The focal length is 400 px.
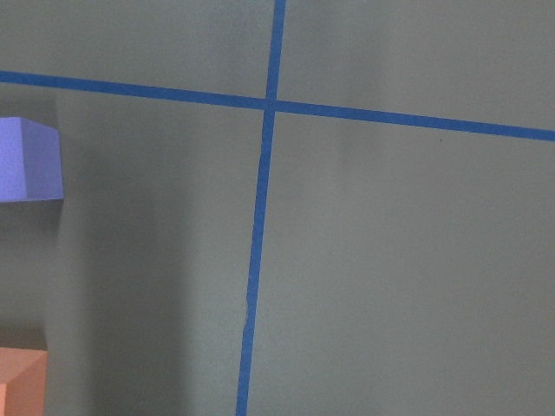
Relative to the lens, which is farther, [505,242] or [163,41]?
[505,242]

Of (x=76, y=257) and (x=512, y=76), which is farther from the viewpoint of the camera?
(x=512, y=76)

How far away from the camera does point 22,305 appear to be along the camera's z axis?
356mm

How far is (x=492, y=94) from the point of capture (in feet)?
1.265

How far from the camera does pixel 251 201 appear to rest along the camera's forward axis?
370 millimetres

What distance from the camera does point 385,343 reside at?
385mm

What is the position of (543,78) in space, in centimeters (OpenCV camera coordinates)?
(25.9, -12.5, 38.9)

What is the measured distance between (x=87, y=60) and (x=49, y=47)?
0.110 feet

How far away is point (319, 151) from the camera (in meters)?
0.374

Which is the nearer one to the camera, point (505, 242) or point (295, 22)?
point (295, 22)

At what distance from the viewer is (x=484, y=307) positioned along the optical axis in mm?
392

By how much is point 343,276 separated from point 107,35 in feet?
1.006

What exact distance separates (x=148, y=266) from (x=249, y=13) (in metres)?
0.248

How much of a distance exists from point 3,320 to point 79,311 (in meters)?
0.066

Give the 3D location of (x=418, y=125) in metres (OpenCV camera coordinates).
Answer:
(0.134, -0.077, 0.380)

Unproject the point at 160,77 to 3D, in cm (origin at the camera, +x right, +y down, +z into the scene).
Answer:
(-10.5, -11.6, 36.0)

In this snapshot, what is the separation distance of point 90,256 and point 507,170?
0.402 metres

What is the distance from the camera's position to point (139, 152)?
0.360 m

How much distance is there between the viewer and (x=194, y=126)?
36.4 cm

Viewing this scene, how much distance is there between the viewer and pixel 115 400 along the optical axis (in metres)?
0.366

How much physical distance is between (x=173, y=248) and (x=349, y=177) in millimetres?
176
